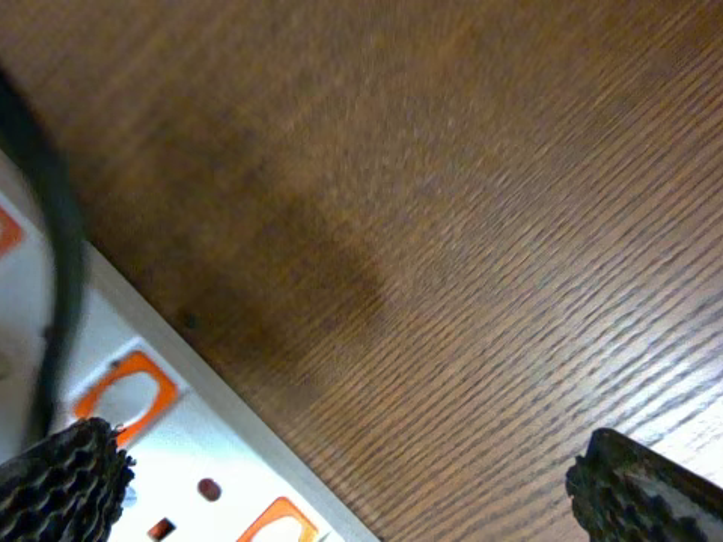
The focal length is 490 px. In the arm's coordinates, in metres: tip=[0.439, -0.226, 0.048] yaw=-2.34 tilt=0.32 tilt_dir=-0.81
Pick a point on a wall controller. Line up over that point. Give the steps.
Wall controller: at (223, 487)
Going straight down, the gripper lands at: (352, 365)
Error right in the picture ≈ -0.034 m
Error up in the picture ≈ -0.025 m
Picture right, in the arm's axes = (cos(yaw), sin(yaw)) = (cos(-2.34), sin(-2.34)) = (-0.696, -0.718)
Picture up, in the arm's axes = (-sin(yaw), cos(yaw)) = (0.718, -0.696)
Move = error right · picture right + error up · picture up = -0.034 · (-0.696, -0.718) + (-0.025) · (0.718, -0.696) = (0.006, 0.042) m
Goal = tip + move = (0.439, -0.226) + (0.006, 0.042) = (0.445, -0.184) m
Length of the move = √(0.006² + 0.042²) = 0.042 m
Already lined up (within 0.02 m)? 0.042 ≥ 0.02, so no
